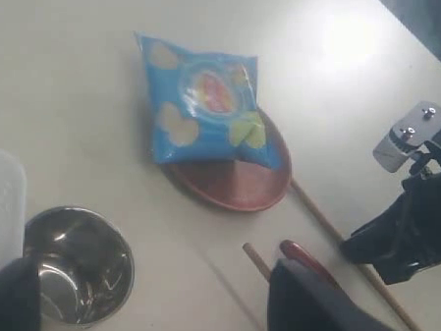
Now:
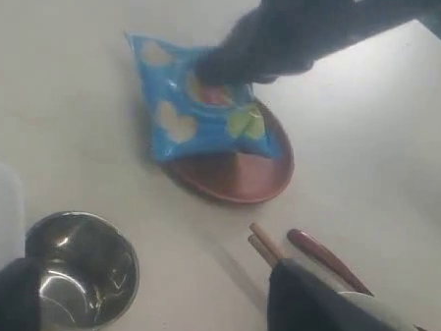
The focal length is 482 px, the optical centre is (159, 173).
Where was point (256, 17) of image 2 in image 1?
moved
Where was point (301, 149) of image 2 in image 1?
[299, 162]
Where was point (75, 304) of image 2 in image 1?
[65, 300]
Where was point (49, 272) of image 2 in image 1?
[43, 266]
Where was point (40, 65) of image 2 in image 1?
[47, 58]
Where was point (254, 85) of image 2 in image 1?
[258, 94]
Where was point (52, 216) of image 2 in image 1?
[52, 210]
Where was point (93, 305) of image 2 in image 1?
[84, 302]
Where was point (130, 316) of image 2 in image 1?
[119, 316]
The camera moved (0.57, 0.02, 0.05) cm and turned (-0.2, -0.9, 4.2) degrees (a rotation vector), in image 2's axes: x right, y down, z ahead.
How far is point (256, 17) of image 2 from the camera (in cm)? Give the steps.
Match in image 1: it moved, so can't triangulate
Estimated depth ≈ 34.9 cm
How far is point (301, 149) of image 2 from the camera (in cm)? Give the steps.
Match in image 1: (299, 162)
Lens distortion: small
Without the rotation = (299, 162) rotated by (0.2, 0.9, -4.2) degrees = (306, 150)
Disparity in x = 306 − 301 = 5 px, too small to triangulate
Estimated depth ≈ 50.7 cm
